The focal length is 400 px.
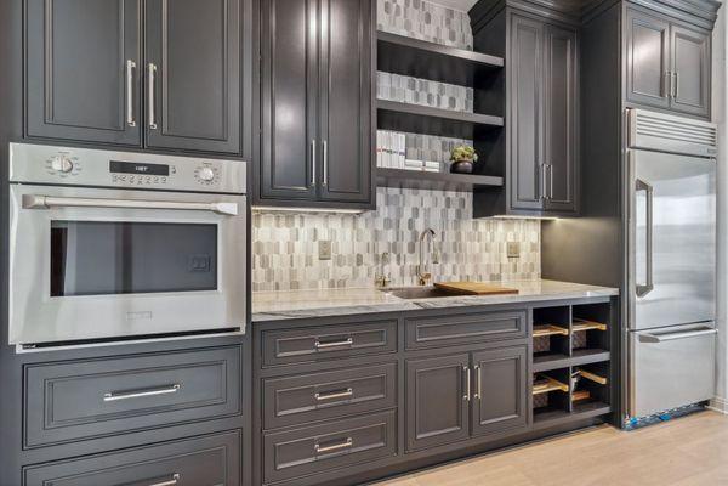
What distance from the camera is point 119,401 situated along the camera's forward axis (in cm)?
152

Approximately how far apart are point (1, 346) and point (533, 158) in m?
2.88

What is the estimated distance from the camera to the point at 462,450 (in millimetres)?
2268

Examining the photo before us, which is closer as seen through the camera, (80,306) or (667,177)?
(80,306)

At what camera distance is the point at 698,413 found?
9.45 ft

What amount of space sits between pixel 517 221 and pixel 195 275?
242cm

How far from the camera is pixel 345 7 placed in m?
2.17

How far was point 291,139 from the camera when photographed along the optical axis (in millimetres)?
2068

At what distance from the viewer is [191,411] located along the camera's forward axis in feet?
5.31

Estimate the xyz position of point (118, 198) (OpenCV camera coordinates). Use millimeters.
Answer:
(-916, -165, 1496)

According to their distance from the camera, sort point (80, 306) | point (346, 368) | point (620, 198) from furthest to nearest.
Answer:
point (620, 198), point (346, 368), point (80, 306)

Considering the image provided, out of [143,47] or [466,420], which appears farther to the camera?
[466,420]

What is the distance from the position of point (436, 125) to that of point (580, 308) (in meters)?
1.65

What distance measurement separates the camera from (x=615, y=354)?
8.62ft

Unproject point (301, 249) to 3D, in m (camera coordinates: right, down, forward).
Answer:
(-0.38, 0.04, 2.47)

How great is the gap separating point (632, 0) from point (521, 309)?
2.14m

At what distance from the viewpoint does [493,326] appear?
2.26 m

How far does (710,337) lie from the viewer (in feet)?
9.39

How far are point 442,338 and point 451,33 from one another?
7.09ft

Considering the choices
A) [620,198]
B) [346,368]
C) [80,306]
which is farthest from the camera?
[620,198]

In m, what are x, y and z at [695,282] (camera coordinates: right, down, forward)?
(2.30, 0.27, 2.78)

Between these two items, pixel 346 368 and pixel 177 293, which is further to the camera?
pixel 346 368

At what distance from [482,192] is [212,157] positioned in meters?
1.90
